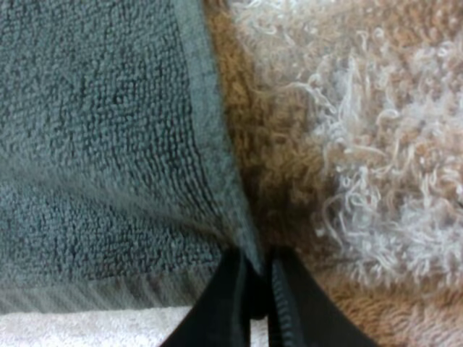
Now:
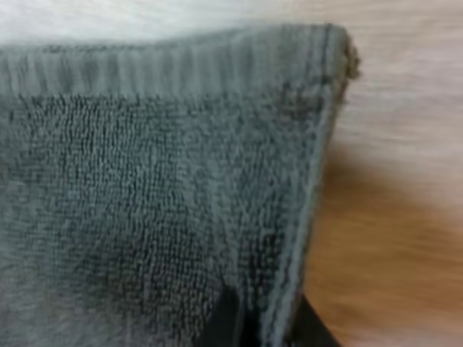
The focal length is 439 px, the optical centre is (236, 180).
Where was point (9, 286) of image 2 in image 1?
[69, 19]
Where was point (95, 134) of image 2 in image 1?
out of view
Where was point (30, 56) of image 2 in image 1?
out of view
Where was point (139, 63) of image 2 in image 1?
out of view
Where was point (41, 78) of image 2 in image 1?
out of view
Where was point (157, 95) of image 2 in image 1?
out of view
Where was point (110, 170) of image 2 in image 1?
out of view
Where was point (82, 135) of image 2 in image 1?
out of view
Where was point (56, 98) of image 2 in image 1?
out of view
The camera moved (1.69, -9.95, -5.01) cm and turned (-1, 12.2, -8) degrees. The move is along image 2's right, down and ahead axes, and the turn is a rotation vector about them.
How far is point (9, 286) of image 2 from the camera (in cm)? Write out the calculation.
In image 1: (69, 19)
Lens distortion: small
Corrected for the turn = (69, 19) rotated by (1, -12.2, 8) degrees = (-22, -39)
Shift in y = -39 - 286 = -325 px
Pixels from centre = -39 - 180 = -219 px
Depth = (focal length · move down - pixels from centre · move ahead) / shift = (439 · (-9.95) - (-219) · (-5.01)) / (-325) = (-4368.05 - 1097.19) / (-325) = -5465.24 / (-325) = 16.8 cm
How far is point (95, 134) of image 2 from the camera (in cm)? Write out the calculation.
In image 1: out of view, so can't triangulate
Depth ≈ 15.5 cm
